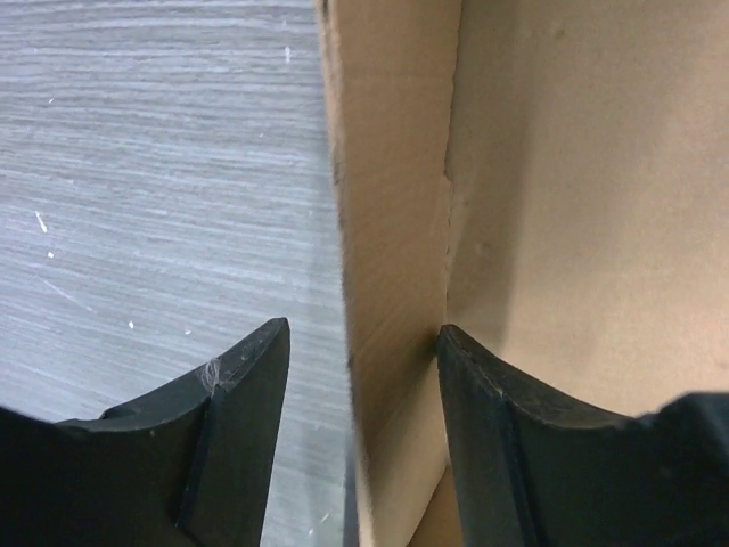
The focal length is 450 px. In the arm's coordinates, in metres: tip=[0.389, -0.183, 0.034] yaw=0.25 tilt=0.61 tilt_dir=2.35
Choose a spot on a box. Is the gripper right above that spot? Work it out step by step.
Box: at (530, 148)
Where the gripper would land: (376, 303)
Gap right in the image ≈ 0.047 m
Gap up in the image ≈ 0.058 m
Image right, in the arm's axes = (cos(yaw), sin(yaw)) = (cos(0.25), sin(0.25)) = (0.969, 0.247)
Image up, in the arm's axes = (-sin(yaw), cos(yaw)) = (-0.247, 0.969)
Move = gap right · image right + gap up · image up = 0.047 · (0.969, 0.247) + 0.058 · (-0.247, 0.969) = (0.031, 0.068) m
Target = tip + move = (0.389, -0.183) + (0.031, 0.068) = (0.420, -0.115) m
Length of the move = √(0.031² + 0.068²) = 0.075 m
Lined up (within 0.02 m)? 0.075 ≥ 0.02, so no
